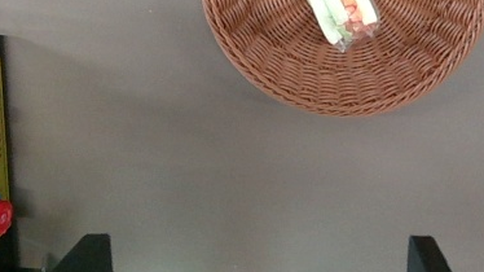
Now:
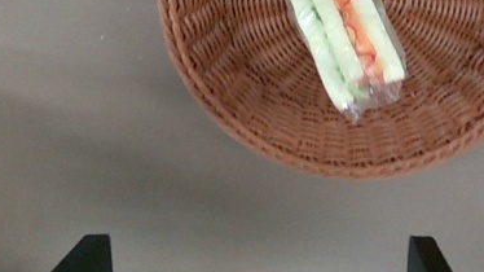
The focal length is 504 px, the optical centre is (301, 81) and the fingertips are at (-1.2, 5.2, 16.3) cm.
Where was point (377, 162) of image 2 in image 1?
[361, 103]
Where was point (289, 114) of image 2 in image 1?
[294, 69]
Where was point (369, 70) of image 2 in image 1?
[352, 16]
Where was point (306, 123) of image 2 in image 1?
[306, 75]
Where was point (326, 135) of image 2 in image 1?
[322, 84]
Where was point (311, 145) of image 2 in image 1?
[311, 91]
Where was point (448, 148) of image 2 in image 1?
[415, 90]
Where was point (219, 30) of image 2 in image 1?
[241, 3]
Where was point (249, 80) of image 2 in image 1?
[263, 42]
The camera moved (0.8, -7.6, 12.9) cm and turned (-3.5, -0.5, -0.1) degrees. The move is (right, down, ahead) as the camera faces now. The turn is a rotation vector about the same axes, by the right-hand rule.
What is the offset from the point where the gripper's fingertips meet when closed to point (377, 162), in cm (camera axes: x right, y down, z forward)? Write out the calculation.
Same point in image 1: (361, 103)
Lens distortion: small
With the camera's turn undone = (361, 103) rotated by (3.5, 0.5, 0.1) degrees = (365, 72)
Shift in y = 72 - 162 = -90 px
Pixels from centre = 72 - 81 = -9 px
Depth = (focal length · move down - pixels from centre · move ahead) / shift = (504 · (-7.6) - (-9) · 12.9) / (-90) = (-3830.4 - (-116.1)) / (-90) = -3714.3 / (-90) = 41.3 cm
Right of the camera = (x - centre x) · depth / focal length = (377 - 301) · 41.3 / 504 = 6.2 cm
Down from the camera = (y - centre y) · depth / focal length = (162 - 81) · 41.3 / 504 = 6.6 cm
From the fingertips = (right, down, depth) - fingertips = (6.2, 6.6, 41.3) - (-1.2, 5.2, 16.3) = (7.4, 1.4, 25.0) cm
Between the fingers? no
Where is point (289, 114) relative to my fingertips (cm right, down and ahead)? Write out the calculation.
Same point in image 1: (294, 69)
Lens distortion: small
With the camera's turn undone = (294, 69) rotated by (3.5, 0.5, 0.1) degrees = (298, 38)
Shift in y = 38 - 114 = -76 px
Pixels from centre = 38 - 81 = -43 px
Depth = (focal length · move down - pixels from centre · move ahead) / shift = (504 · (-7.6) - (-43) · 12.9) / (-76) = (-3830.4 - (-554.7)) / (-76) = -3275.7 / (-76) = 43.1 cm
Right of the camera = (x - centre x) · depth / focal length = (289 - 301) · 43.1 / 504 = -1.0 cm
Down from the camera = (y - centre y) · depth / focal length = (114 - 81) · 43.1 / 504 = 2.8 cm
From the fingertips = (right, down, depth) - fingertips = (-1.0, 2.8, 43.1) - (-1.2, 5.2, 16.3) = (0.2, -2.4, 26.8) cm
Between the fingers? no
